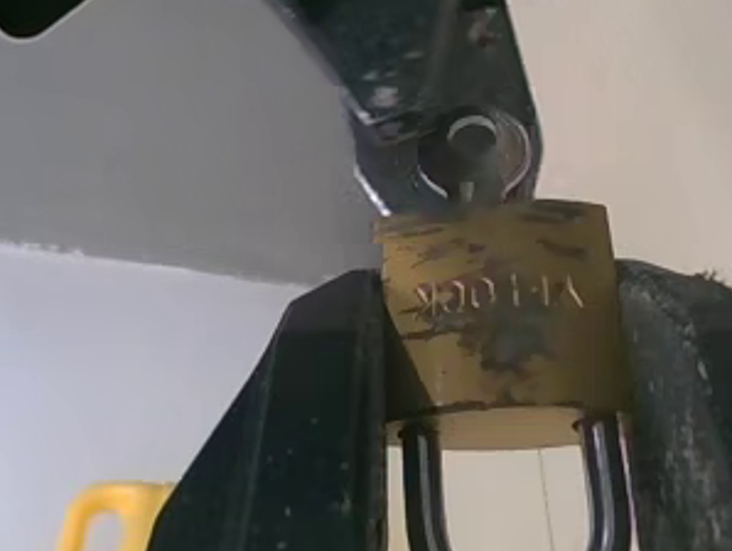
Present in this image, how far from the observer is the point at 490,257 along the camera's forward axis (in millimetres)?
96

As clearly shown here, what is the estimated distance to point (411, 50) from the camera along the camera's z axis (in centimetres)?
9.9

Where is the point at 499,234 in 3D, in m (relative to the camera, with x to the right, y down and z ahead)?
(0.014, -0.004, 0.098)

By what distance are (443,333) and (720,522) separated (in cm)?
3.3

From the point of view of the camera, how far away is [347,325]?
8.3 centimetres

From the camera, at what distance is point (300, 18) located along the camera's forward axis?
96 mm

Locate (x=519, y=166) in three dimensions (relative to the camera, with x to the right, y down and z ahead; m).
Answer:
(0.018, -0.013, 0.114)

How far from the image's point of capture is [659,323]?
8.4cm

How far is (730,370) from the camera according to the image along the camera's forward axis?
0.234ft

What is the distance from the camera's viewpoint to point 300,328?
8.3cm

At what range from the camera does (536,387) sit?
0.292 ft

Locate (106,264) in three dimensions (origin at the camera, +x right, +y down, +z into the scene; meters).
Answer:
(-0.232, -0.011, 0.885)

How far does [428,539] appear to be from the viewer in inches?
3.76
